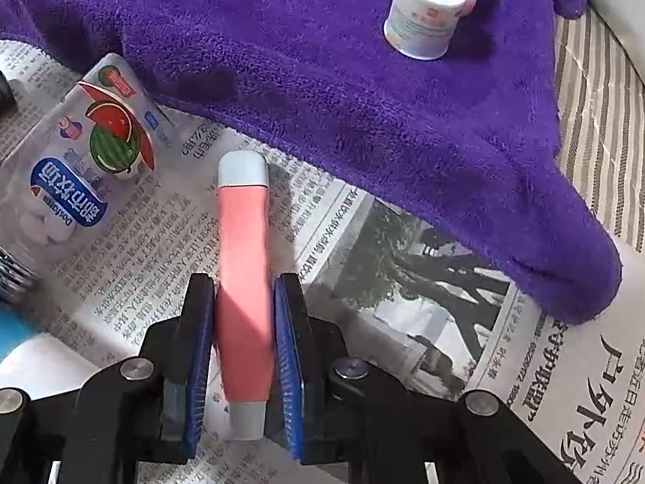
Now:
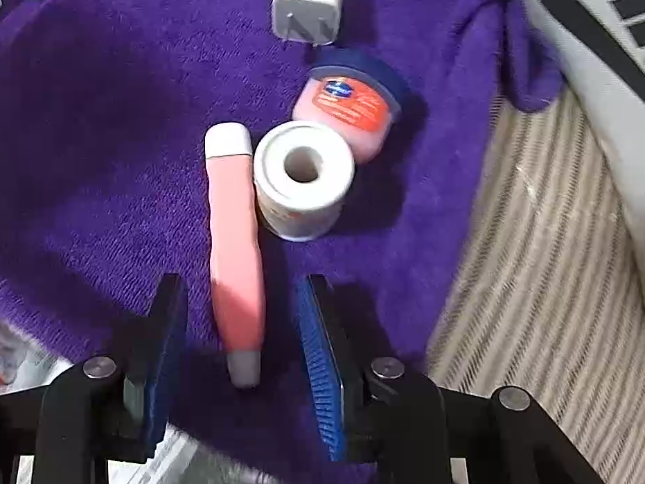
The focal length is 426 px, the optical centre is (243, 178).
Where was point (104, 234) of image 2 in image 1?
[261, 44]
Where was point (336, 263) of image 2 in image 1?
[455, 72]
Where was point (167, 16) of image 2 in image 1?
out of view
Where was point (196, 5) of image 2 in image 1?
out of view
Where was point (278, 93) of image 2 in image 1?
out of view
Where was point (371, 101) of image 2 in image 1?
out of view
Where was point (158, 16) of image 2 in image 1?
out of view
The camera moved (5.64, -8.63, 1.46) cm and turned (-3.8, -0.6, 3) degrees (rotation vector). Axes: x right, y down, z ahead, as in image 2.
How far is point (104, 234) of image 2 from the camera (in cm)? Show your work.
Same point in image 1: (261, 44)
Lens distortion: too large to triangulate
Depth by eye ≈ 14.8 cm
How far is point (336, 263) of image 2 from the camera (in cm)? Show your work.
Same point in image 1: (455, 72)
Lens distortion: too large to triangulate
Depth by eye ≈ 13.8 cm
